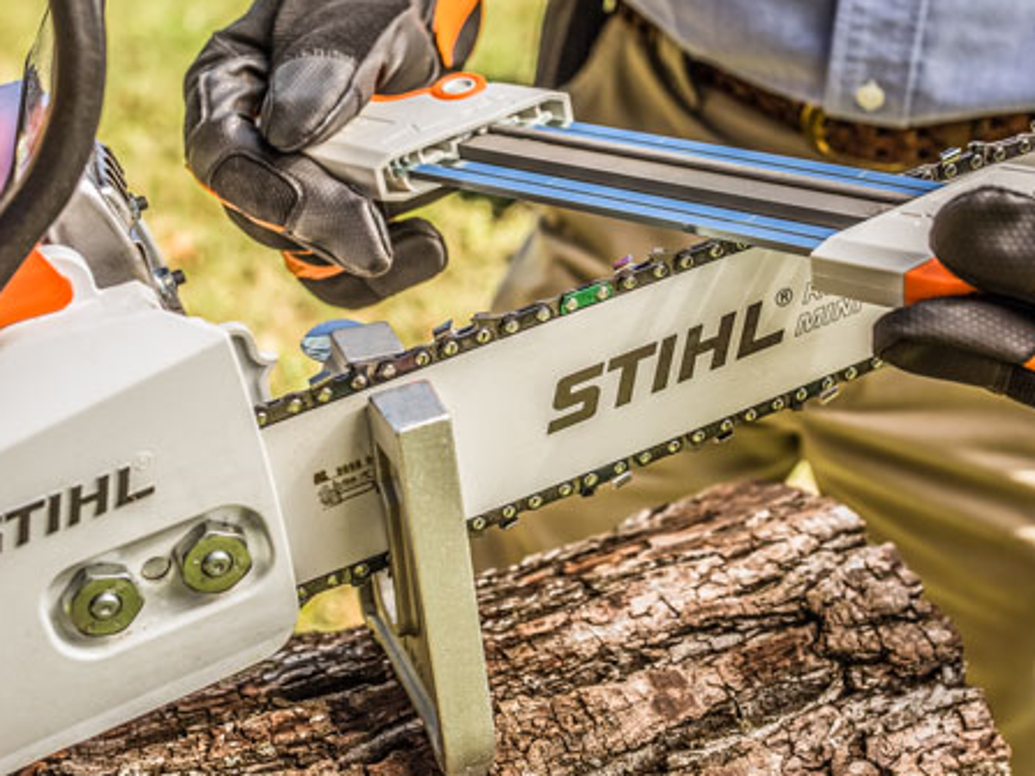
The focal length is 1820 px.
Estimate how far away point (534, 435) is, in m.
0.59
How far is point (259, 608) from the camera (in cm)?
57.6
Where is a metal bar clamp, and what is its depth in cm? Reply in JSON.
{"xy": [428, 578], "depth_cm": 55.7}
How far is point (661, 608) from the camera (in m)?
0.66
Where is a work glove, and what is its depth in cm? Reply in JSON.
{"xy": [319, 84], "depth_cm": 62.4}
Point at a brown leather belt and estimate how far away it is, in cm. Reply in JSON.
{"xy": [839, 128], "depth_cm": 76.6}
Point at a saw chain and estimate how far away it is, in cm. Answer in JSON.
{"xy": [710, 257], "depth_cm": 58.9}
